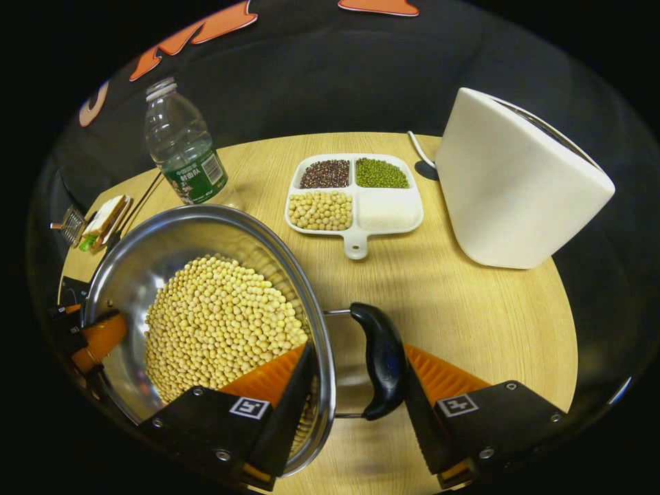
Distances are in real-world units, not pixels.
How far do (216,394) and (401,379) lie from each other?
0.098m

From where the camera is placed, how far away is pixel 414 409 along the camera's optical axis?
0.078 m

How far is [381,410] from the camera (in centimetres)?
9.4

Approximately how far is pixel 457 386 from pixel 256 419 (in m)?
0.092

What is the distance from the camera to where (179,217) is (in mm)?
167

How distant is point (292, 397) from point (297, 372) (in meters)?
0.019

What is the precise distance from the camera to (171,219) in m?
0.165

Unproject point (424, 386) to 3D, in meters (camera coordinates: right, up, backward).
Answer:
(0.044, -0.073, -0.081)

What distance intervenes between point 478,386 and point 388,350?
0.194 ft

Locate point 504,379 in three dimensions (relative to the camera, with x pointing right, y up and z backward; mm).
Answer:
(179, -149, -140)

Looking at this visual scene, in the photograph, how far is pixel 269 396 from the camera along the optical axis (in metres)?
0.080

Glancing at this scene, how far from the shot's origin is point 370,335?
0.128 meters

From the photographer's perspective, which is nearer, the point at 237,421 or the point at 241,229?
the point at 237,421

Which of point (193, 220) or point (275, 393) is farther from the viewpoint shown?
point (193, 220)

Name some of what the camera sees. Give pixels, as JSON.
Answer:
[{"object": "soybeans", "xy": [219, 324]}]

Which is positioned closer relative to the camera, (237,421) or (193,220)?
(237,421)

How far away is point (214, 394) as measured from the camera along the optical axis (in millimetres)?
69

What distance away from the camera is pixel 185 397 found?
0.062 m
